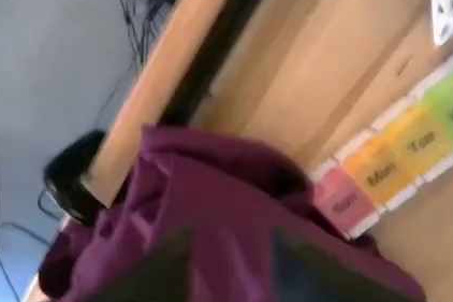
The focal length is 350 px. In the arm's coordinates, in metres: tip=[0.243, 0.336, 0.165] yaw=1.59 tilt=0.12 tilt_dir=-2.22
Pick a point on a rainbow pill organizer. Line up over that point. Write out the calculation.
Rainbow pill organizer: at (415, 135)
Going straight down, the gripper lands at: (237, 161)
Error right in the picture: about 0.115 m
Error up in the picture: about 0.014 m
Picture right, in the arm's axes = (cos(yaw), sin(yaw)) = (cos(1.59), sin(1.59)) = (-0.019, 1.000)
Picture up, in the arm's axes = (-sin(yaw), cos(yaw)) = (-1.000, -0.019)
Move = error right * picture right + error up * picture up = 0.115 * (-0.019, 1.000) + 0.014 * (-1.000, -0.019) = (-0.016, 0.115) m
Target = tip + move = (0.243, 0.336) + (-0.016, 0.115) = (0.227, 0.451) m
Distance to move = sqrt((-0.016)^2 + 0.115^2) = 0.116 m
Lined up to begin with (within 0.02 m)? 0.116 >= 0.02, so no
